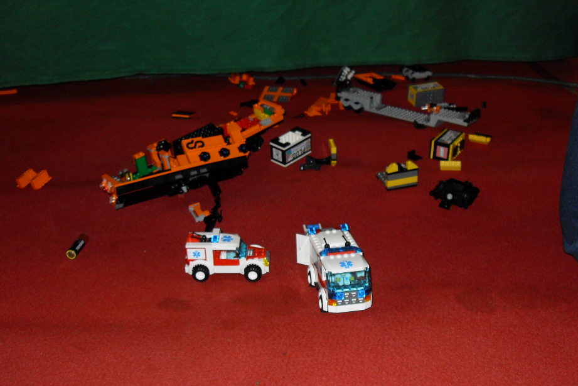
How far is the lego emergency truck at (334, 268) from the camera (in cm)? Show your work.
Opposite edges: (314, 224), (356, 311)
Actual span ≈ 11.5 cm
Span in the image = √((356 - 314)² + (311 - 224)²) = 97 px
Focal length ≈ 690 px
Depth = focal length × actual span / span in the image = 690 × 11.5 / 97 = 81.8 cm
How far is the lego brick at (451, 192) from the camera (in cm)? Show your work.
Opposite edges: (431, 190), (475, 199)
Actual span ≈ 6.7 cm
Span in the image = √((475 - 431)² + (199 - 190)²) = 45 px
Depth = focal length × actual span / span in the image = 690 × 6.7 / 45 = 102.7 cm
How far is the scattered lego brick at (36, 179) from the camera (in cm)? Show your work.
Opposite edges: (17, 178), (50, 180)
Actual span ≈ 5.2 cm
Span in the image = √((50 - 17)² + (180 - 178)²) = 33 px
Depth = focal length × actual span / span in the image = 690 × 5.2 / 33 = 108.7 cm
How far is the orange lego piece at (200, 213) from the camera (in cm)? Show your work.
Opposite edges: (188, 205), (204, 220)
Actual span ≈ 3.0 cm
Span in the image = √((204 - 188)² + (220 - 205)²) = 22 px
Depth = focal length × actual span / span in the image = 690 × 3.0 / 22 = 94.1 cm
